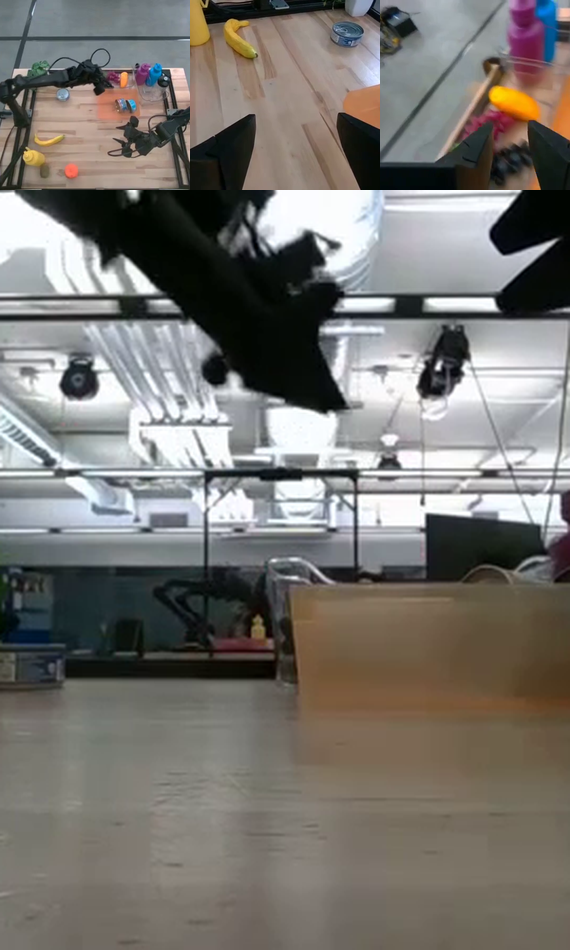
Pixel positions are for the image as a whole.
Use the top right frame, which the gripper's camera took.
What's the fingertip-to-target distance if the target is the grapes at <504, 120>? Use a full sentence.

Measured from the fingertips, the grapes at <504, 120> is 0.236 m away.

